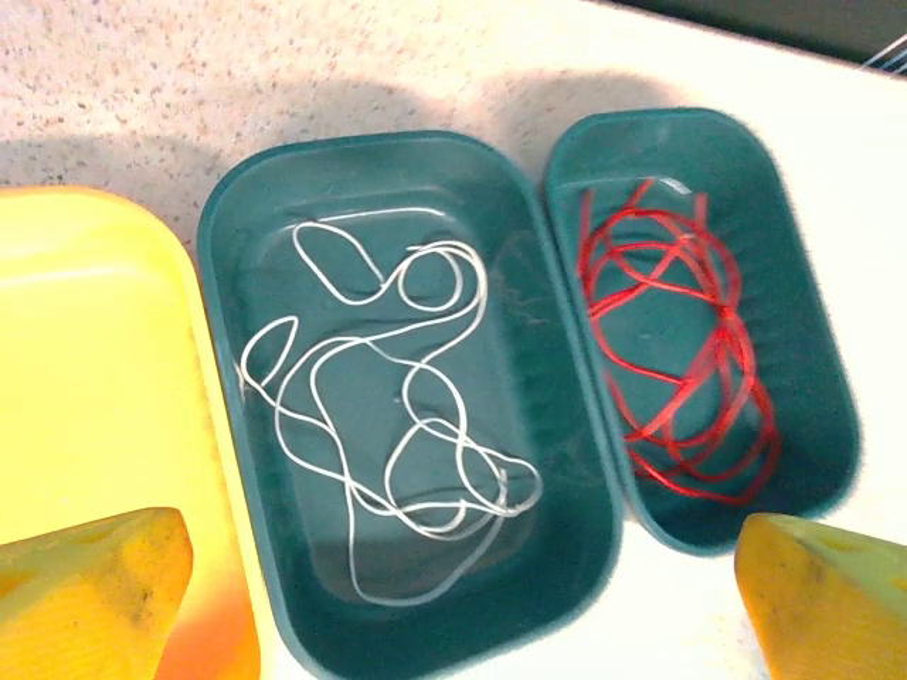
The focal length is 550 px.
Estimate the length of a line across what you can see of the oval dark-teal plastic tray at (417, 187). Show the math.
Real size ≈ 16.2 cm
Edges: (235, 435), (574, 364)
Size in pixels = √((574 - 235)² + (435 - 364)²) = 346 px
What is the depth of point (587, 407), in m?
0.270
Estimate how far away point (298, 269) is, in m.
0.302
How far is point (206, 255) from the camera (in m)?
0.232
